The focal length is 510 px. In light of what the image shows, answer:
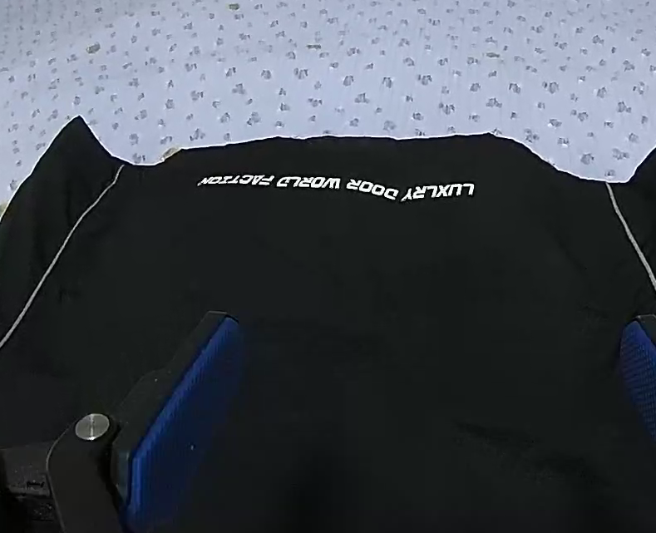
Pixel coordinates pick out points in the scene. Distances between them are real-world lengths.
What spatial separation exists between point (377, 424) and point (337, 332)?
0.053 meters

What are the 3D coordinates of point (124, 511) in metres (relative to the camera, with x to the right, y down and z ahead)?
(-0.033, 0.038, 0.069)

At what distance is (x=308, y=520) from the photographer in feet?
0.640

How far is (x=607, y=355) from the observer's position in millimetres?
218

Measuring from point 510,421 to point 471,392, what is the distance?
0.89 inches

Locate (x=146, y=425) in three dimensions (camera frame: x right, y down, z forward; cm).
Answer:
(-3.2, 2.8, 8.3)

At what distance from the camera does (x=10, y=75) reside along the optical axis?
563 mm

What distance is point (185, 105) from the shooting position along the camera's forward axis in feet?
1.575

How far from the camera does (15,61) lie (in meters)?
0.611

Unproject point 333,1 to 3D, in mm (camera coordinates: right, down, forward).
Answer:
(-3, -329, 588)

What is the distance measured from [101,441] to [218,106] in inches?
17.46

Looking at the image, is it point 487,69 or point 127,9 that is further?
point 127,9

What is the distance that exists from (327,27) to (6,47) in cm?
51.8

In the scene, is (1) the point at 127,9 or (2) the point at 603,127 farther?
(1) the point at 127,9

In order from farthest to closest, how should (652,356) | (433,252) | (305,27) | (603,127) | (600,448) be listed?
(305,27), (603,127), (433,252), (600,448), (652,356)

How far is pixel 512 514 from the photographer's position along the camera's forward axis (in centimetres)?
18.2

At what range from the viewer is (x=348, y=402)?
0.225 meters

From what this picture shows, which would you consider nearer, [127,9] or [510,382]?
[510,382]

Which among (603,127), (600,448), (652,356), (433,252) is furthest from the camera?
(603,127)

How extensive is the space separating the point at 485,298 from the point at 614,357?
71mm

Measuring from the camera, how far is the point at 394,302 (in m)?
0.259

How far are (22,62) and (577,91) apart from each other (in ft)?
2.282

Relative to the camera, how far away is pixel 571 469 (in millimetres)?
188
